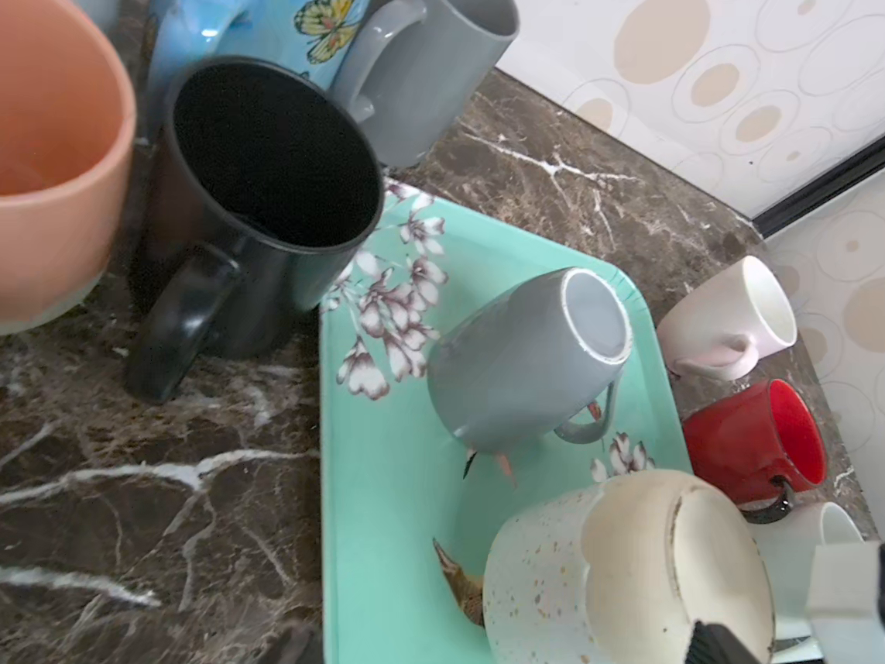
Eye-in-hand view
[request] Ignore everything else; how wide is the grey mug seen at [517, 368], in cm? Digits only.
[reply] 7.7
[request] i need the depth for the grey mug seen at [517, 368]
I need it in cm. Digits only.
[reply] 26.2
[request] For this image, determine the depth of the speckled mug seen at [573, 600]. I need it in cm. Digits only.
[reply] 19.7
